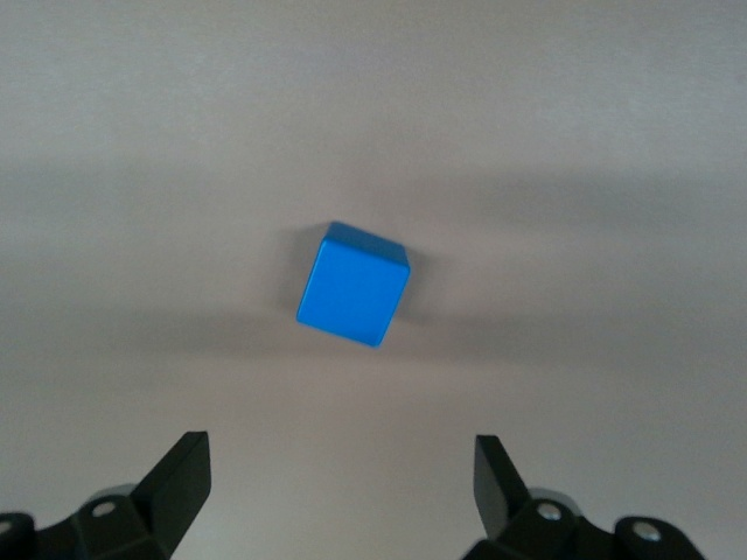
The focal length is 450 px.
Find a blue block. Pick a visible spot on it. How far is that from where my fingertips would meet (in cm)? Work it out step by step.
Where the fingertips would meet: pixel (346, 446), depth ≈ 16.4 cm
Blue block: pixel (358, 274), depth ≈ 24.0 cm
Forward = object depth - fingertip depth = 24.0 - 16.4 = 7.6 cm
Right of the fingertips ≈ 0.2 cm
Down from the fingertips ≈ -6.3 cm
Distance = √(forward² + right² + down²) = √(7.6² + 0.2² + (-6.3)²) = 9.9 cm
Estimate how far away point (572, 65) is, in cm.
25.2
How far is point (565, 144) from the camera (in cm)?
26.6
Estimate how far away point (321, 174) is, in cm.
26.9
